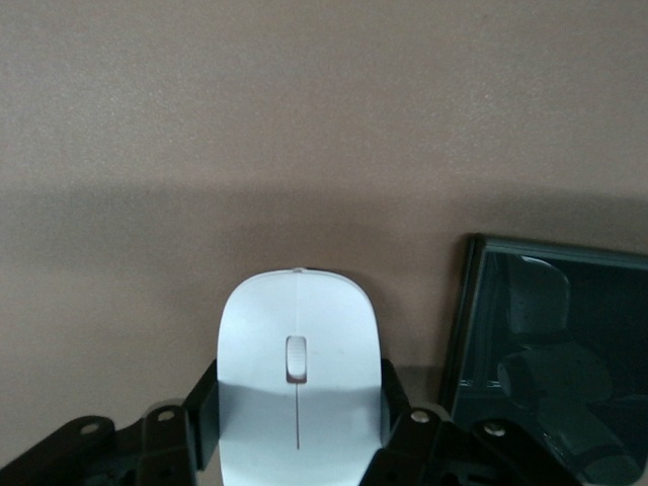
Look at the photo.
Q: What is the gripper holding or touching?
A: A white computer mouse
Q: The small glossy white oval mouse near (298,381) and the spot at (228,153): distance? Measure in inches.
A: Approximately 3.2 inches
Q: Please estimate how far the spot at (154,300) lies from the spot at (350,421). Measure in inches.
A: Approximately 3.3 inches
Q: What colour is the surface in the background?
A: Brownish grey
Q: Find the depth of the small glossy white oval mouse near (298,381). Measure in inches.
A: Approximately 5.3 inches
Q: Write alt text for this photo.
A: A white computer mouse sits between two black gripper fingers, beside a dark, reflective rectangular object.
Q: Between the spot at (204,106) and the spot at (486,450), what's the distance? Measure in inches.
A: Approximately 5.4 inches
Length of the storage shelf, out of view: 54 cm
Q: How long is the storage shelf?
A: The storage shelf is 54 cm long.
